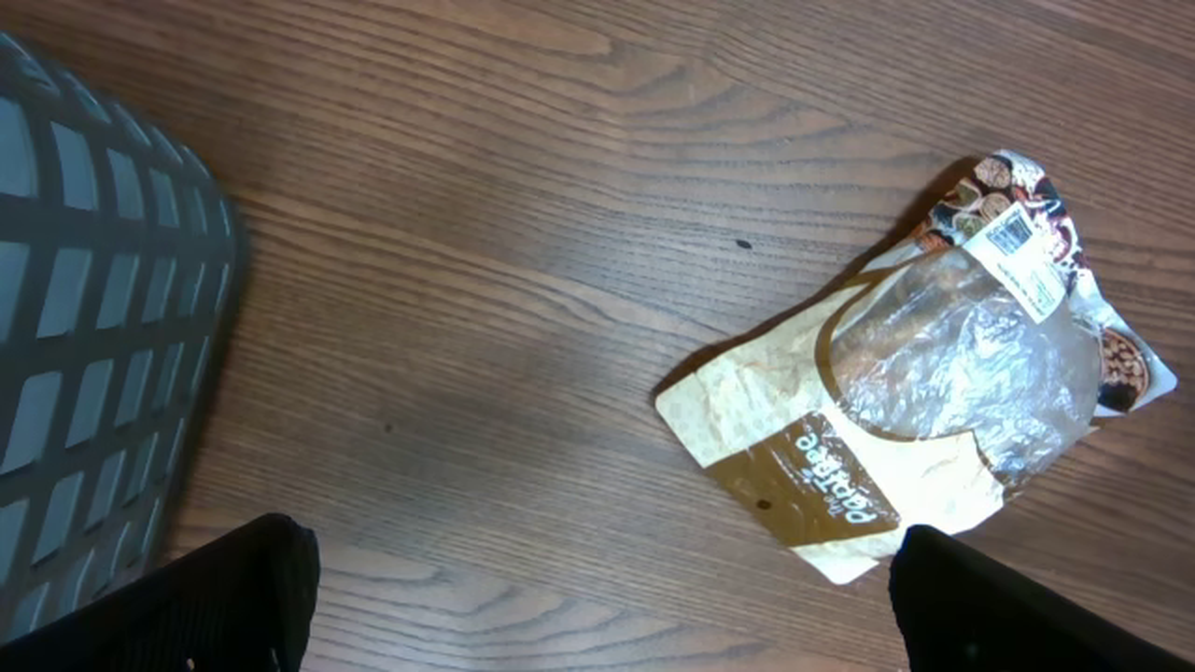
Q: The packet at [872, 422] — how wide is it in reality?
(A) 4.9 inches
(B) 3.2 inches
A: A
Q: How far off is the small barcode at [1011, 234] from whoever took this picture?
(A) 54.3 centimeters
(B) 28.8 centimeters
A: B
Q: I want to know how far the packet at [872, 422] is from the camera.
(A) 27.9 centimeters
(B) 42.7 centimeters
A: A
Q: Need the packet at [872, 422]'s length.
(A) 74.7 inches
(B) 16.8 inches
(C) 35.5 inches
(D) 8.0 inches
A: D
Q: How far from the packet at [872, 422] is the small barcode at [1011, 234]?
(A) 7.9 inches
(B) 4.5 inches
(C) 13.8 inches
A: B
